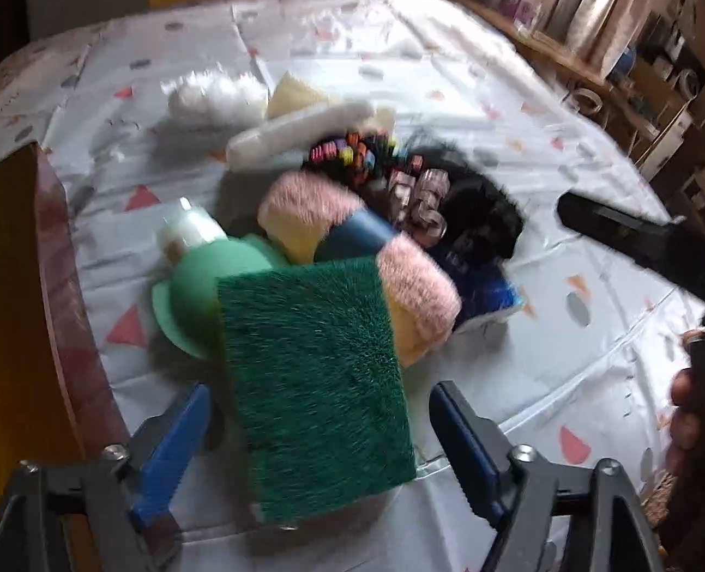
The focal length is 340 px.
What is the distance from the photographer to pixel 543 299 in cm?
22.2

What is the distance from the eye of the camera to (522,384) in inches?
7.27

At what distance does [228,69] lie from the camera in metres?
0.29

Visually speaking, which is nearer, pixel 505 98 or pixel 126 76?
pixel 126 76

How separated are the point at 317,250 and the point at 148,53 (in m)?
0.40

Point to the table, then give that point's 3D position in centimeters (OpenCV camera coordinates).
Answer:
[517, 347], at (10.9, 3.9, 19.8)

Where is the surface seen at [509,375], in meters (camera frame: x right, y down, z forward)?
(0.098, 0.054, 0.186)

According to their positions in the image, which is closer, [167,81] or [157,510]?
[157,510]

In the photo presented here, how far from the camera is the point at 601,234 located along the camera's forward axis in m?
0.11

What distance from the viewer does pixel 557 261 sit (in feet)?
0.81

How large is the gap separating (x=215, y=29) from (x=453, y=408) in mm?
533

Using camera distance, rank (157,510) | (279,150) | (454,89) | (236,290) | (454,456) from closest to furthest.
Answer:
(157,510)
(454,456)
(236,290)
(279,150)
(454,89)

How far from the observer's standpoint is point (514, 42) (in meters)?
0.66

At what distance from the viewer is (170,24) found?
33.5 centimetres

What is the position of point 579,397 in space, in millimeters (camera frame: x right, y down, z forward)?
(164, 77, 188)

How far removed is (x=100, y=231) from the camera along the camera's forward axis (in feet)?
0.55

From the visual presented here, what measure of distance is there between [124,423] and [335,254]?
0.14 meters

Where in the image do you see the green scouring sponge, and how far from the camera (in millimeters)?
[321,390], 112 millimeters

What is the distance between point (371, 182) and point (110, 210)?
0.17 metres
